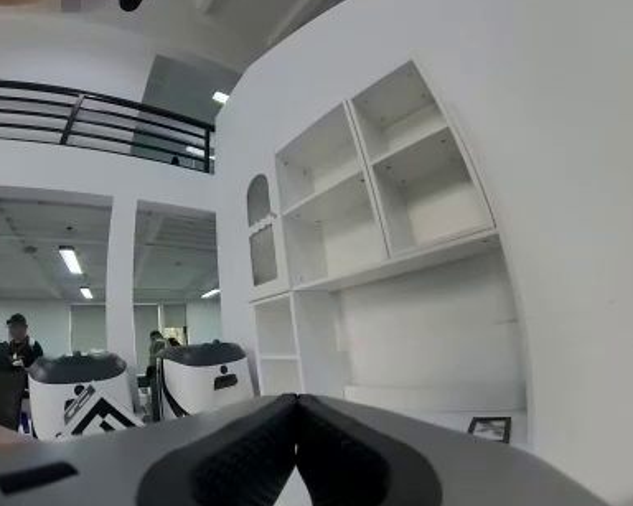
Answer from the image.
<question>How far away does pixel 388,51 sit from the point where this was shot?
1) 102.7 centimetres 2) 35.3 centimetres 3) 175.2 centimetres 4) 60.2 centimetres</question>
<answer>1) 102.7 centimetres</answer>
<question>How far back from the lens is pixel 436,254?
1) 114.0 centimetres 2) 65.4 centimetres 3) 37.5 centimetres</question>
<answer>2) 65.4 centimetres</answer>
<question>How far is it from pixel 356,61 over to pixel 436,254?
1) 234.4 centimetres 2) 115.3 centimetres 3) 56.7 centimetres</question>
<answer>2) 115.3 centimetres</answer>
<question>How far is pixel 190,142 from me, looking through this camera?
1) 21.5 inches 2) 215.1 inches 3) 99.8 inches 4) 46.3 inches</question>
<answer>3) 99.8 inches</answer>
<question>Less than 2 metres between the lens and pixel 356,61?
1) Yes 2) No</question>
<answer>1) Yes</answer>
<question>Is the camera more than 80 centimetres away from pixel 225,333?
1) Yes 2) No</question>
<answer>1) Yes</answer>
